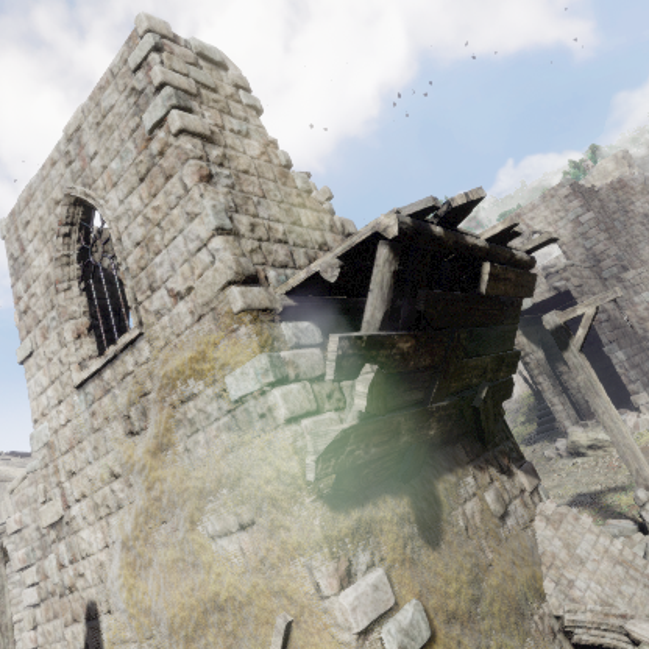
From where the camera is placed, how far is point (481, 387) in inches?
318

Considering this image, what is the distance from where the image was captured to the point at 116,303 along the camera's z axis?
11.4 meters

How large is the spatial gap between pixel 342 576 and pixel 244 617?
148 cm

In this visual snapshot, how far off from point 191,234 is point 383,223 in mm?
2672

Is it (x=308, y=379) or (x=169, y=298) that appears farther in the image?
(x=169, y=298)

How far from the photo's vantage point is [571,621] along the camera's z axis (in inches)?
303

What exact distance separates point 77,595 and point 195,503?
11.7 ft

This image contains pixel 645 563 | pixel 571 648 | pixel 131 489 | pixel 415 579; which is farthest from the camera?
pixel 645 563

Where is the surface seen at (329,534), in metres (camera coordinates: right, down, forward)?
(0.04, 2.09, 5.37)

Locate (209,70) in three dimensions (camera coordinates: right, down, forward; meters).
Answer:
(-1.95, -4.31, 7.95)

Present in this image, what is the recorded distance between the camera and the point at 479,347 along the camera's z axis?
26.6ft

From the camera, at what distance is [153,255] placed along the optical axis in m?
7.02

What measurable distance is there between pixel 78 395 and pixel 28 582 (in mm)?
6606

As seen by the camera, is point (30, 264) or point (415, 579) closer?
point (415, 579)

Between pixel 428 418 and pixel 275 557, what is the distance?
2541 mm

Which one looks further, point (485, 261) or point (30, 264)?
point (30, 264)

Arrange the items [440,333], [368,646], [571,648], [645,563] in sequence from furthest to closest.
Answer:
1. [645,563]
2. [571,648]
3. [440,333]
4. [368,646]

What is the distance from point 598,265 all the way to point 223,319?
24215mm

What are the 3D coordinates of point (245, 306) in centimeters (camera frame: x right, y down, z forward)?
(-95, -24, 593)

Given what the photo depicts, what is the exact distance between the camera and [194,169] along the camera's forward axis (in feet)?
21.3

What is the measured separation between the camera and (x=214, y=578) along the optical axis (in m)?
6.24

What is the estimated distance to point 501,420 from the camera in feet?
32.4

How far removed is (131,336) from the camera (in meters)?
7.25
